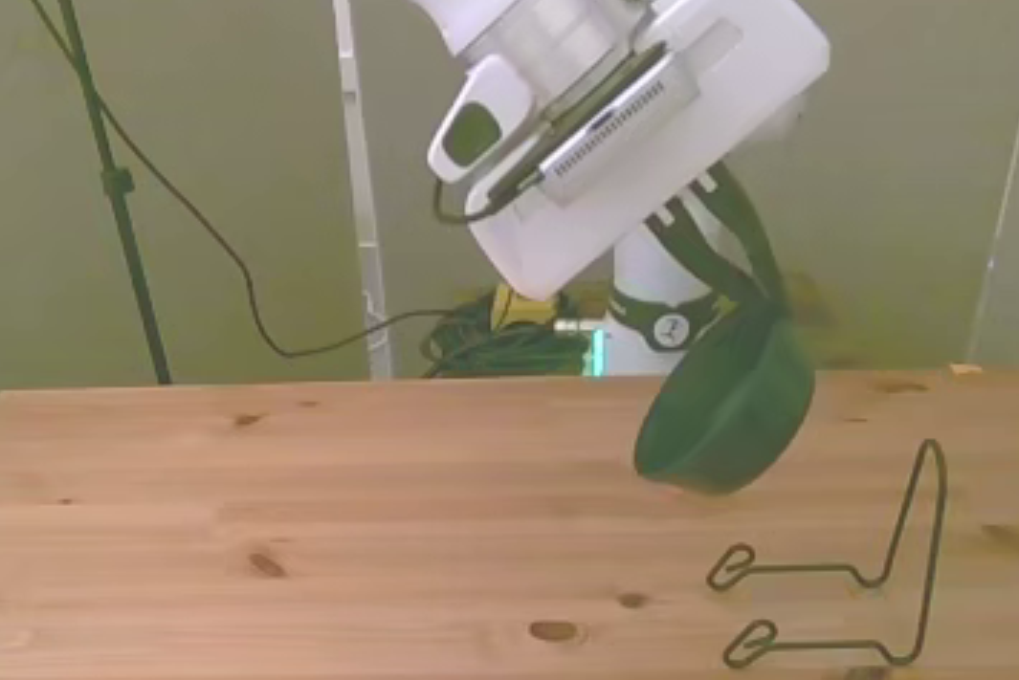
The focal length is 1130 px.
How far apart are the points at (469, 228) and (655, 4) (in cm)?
14.2
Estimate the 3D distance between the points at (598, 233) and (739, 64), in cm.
10.7
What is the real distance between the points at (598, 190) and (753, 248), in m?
0.088
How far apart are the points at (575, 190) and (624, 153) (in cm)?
3.1
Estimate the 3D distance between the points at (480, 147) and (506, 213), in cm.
4.1
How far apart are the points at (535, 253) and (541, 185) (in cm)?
3.6
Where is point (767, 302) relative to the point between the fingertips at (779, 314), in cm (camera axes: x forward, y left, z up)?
-0.7, 0.8, 0.5
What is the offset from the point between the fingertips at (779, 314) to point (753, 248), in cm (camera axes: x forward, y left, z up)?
-2.7, 2.0, 3.1
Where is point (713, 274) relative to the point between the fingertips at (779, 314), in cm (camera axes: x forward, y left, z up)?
-1.9, 4.0, 1.9
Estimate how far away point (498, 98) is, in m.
0.546
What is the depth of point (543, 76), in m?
0.533
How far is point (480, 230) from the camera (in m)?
0.590
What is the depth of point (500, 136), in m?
0.556
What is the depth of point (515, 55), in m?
0.531
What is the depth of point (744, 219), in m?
0.588
